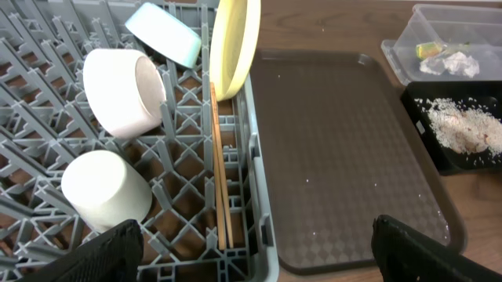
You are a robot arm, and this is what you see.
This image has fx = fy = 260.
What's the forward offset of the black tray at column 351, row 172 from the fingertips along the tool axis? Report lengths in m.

about 0.271 m

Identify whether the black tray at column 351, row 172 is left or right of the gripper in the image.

right

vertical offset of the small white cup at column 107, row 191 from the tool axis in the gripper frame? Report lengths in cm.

down by 7.4 cm

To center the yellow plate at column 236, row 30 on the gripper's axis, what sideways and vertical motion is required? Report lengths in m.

left by 0.026 m; up by 0.054 m

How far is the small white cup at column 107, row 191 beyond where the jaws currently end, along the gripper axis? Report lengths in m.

about 0.121 m

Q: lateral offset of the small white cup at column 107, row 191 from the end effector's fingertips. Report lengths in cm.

left by 13.6 cm

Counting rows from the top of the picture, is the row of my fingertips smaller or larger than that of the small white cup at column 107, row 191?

larger

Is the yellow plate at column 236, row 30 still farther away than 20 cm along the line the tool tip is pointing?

yes

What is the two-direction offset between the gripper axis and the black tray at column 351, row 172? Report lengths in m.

right by 0.155 m; down by 0.150 m

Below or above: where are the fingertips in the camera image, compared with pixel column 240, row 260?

above

